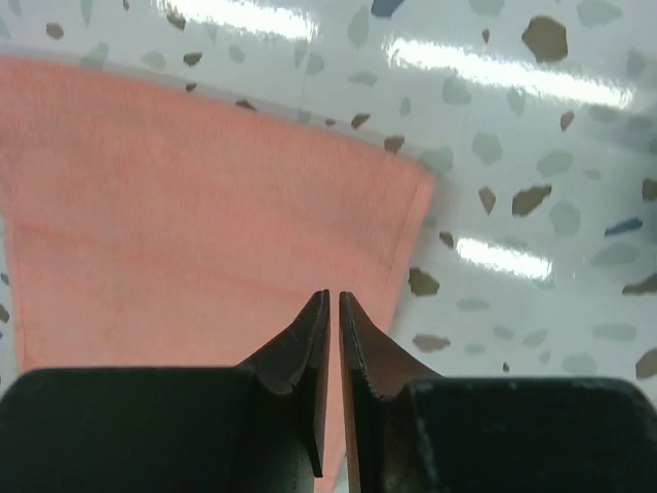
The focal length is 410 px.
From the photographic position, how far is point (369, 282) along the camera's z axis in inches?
9.04

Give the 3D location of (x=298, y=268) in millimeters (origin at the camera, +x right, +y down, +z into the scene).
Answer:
(-22, 9, 235)

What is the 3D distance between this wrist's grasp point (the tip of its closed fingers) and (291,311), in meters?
0.10

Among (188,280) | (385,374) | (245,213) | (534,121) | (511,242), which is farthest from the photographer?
(188,280)

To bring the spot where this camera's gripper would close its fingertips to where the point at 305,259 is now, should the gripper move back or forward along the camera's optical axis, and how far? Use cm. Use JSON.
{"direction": "forward", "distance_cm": 8.3}

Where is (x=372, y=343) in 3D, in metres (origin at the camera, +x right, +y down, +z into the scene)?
(0.008, 0.021, 0.094)

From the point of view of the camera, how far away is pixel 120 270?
261 mm

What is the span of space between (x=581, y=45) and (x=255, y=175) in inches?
6.46

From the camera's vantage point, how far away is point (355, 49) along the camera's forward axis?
18.9 cm

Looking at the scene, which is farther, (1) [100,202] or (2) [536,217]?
(1) [100,202]

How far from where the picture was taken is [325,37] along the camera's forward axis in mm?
189

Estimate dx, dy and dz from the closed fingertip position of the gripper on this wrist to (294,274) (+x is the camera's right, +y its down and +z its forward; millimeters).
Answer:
(-24, -5, 88)

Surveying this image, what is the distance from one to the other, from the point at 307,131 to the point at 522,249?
0.411ft

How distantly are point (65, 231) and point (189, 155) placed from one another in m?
0.11

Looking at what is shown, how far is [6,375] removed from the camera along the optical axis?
321 millimetres

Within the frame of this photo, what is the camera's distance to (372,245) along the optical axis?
0.22 m

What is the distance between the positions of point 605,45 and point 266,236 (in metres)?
0.18

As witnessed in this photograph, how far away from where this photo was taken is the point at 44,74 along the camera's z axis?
0.733 ft

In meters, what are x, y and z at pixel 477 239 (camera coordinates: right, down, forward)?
(0.073, -0.007, 0.209)

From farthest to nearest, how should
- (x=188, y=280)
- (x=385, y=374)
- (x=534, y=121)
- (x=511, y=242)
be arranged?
(x=188, y=280)
(x=511, y=242)
(x=534, y=121)
(x=385, y=374)

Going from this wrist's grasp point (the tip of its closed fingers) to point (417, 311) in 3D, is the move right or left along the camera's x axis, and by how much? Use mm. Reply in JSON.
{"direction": "right", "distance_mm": 47}

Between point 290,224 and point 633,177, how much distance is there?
170 mm

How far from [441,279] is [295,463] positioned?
0.17 m

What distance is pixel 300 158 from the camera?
0.696ft

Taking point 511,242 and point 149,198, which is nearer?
point 511,242

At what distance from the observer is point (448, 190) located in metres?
0.20

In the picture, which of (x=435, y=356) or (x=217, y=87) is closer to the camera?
(x=217, y=87)
